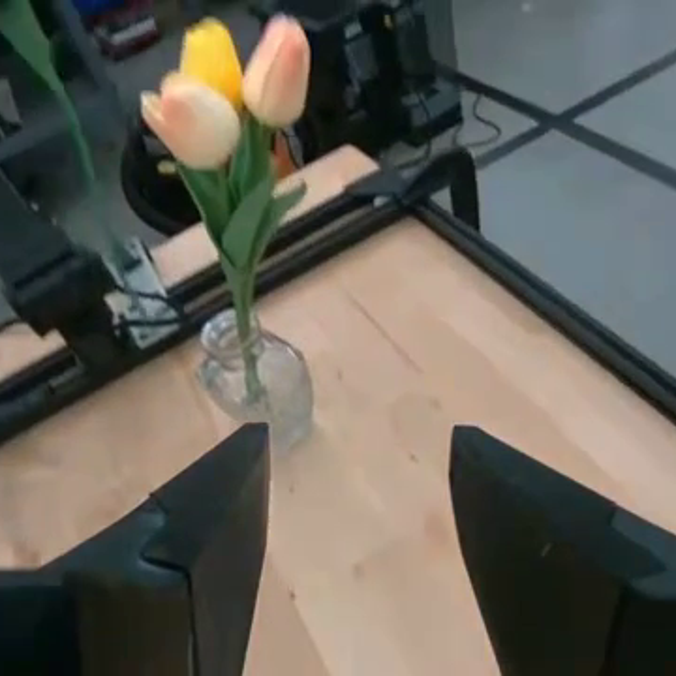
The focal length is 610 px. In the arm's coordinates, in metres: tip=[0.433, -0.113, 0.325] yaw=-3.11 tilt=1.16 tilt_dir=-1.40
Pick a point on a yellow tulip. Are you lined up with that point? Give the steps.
Yellow tulip: at (211, 62)
Spot straight below the gripper: below the picture
Error right in the picture ≈ -0.062 m
Error up in the picture ≈ 0.243 m
Picture right, in the arm's axes = (cos(yaw), sin(yaw)) = (cos(-3.11), sin(-3.11)) = (-1.000, -0.032)
Picture up, in the arm's axes = (-sin(yaw), cos(yaw)) = (0.032, -1.000)
Move = error right * picture right + error up * picture up = -0.062 * (-1.000, -0.032) + 0.243 * (0.032, -1.000) = (0.070, -0.241) m
Target = tip + move = (0.433, -0.113) + (0.070, -0.241) = (0.503, -0.354) m
Distance to move = sqrt(0.070^2 + (-0.241)^2) = 0.251 m
Lined up (within 0.02 m)? 0.251 >= 0.02, so no
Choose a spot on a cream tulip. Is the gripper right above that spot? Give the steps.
Cream tulip: at (188, 113)
Spot straight below the gripper: below the picture
Error right in the picture ≈ -0.071 m
Error up in the picture ≈ 0.201 m
Picture right, in the arm's axes = (cos(yaw), sin(yaw)) = (cos(-3.11), sin(-3.11)) = (-1.000, -0.032)
Picture up, in the arm's axes = (-sin(yaw), cos(yaw)) = (0.032, -1.000)
Move = error right * picture right + error up * picture up = -0.071 * (-1.000, -0.032) + 0.201 * (0.032, -1.000) = (0.077, -0.199) m
Target = tip + move = (0.433, -0.113) + (0.077, -0.199) = (0.510, -0.312) m
Distance to move = sqrt(0.077^2 + (-0.199)^2) = 0.213 m
Lined up (within 0.02 m)? 0.213 >= 0.02, so no
